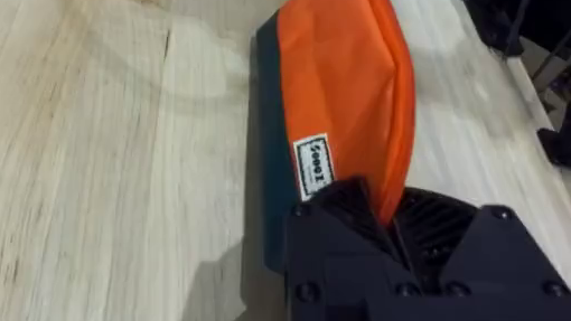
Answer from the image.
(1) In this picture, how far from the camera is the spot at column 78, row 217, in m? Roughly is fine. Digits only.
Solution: 0.21
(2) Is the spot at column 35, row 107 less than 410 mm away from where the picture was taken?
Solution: Yes
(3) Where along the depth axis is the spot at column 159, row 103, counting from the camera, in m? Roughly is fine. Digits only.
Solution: 0.26
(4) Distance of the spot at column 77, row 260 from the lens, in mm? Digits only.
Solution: 199
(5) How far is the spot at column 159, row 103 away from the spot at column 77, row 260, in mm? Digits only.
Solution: 105
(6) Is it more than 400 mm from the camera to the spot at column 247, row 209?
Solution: No
